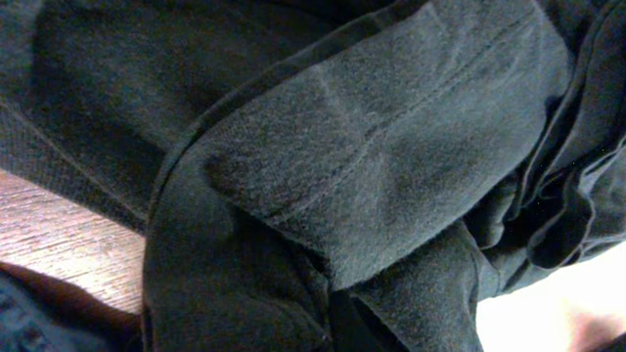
the point at (17, 56) z distance from camera = 8.5 centimetres.
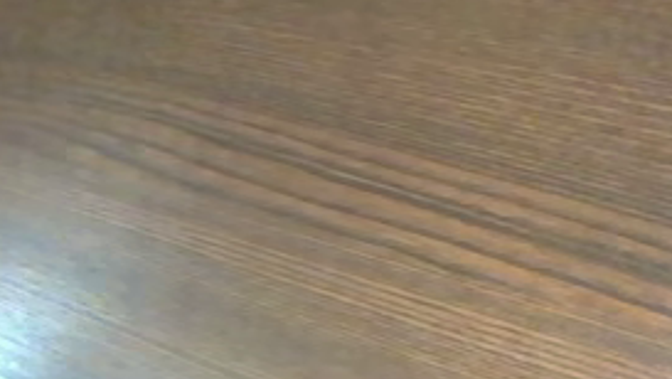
the point at (274, 57) z distance from camera = 32.3 centimetres.
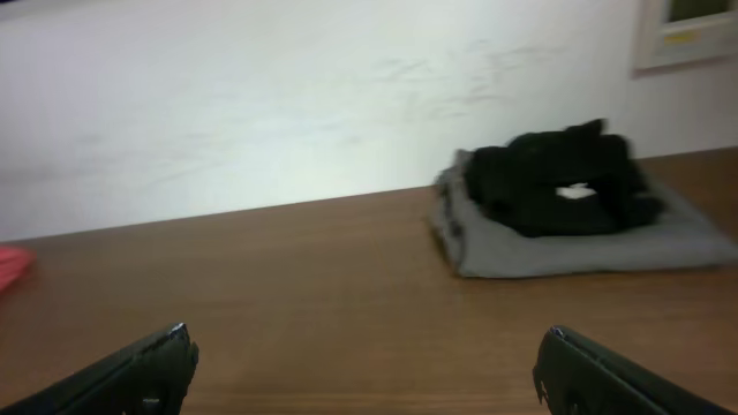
the point at (291, 242) z distance from camera = 54.5 centimetres.
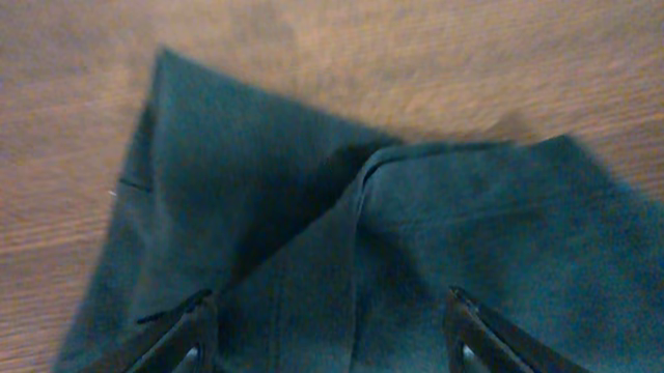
the point at (208, 214) z distance from camera = 12.5 centimetres.
